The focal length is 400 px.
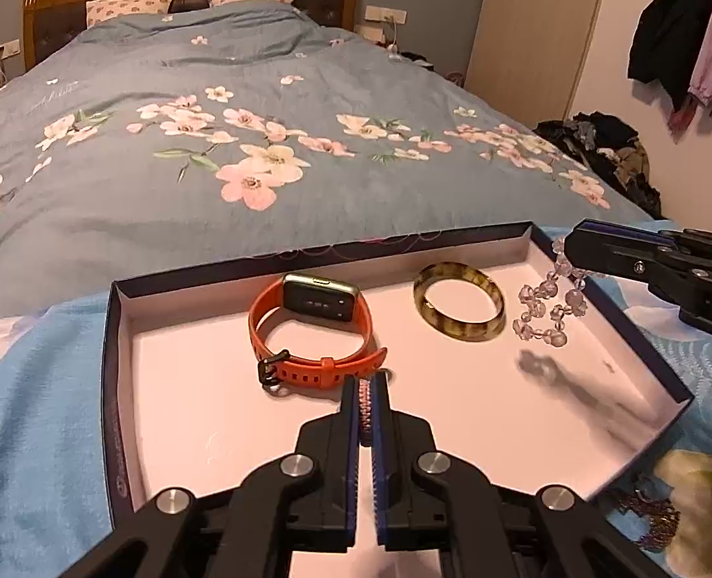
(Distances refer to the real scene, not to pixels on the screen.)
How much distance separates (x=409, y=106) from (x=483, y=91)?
171.8 centimetres

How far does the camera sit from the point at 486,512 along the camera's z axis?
6.4cm

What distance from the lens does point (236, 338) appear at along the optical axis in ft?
0.699

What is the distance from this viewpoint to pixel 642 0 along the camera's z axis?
1.056m

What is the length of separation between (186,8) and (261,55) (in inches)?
28.13

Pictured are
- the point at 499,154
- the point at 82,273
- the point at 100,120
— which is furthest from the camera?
the point at 499,154

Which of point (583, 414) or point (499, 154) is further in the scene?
point (499, 154)

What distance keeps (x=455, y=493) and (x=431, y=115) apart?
0.939 m

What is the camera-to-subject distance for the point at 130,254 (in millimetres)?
345

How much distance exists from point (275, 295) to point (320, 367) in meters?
0.057

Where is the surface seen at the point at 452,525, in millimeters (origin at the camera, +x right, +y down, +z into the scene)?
(18, 44, 63)

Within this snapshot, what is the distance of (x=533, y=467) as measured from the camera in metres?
0.174

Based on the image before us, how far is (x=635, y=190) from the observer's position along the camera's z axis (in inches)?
50.59

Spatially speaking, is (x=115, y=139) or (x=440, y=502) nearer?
(x=440, y=502)

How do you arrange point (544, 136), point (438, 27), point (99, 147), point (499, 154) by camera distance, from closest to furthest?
point (99, 147) → point (499, 154) → point (544, 136) → point (438, 27)

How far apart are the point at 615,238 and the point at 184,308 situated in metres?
0.224

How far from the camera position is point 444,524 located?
6.7 cm

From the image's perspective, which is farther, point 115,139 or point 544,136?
point 544,136

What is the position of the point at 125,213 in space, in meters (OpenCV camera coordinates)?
(-0.243, -0.078, 0.366)

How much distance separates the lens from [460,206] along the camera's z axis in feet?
1.666

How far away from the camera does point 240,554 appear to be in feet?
0.180

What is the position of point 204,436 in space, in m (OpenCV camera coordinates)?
(-0.070, 0.069, 0.168)

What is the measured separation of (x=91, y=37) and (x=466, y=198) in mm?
1724
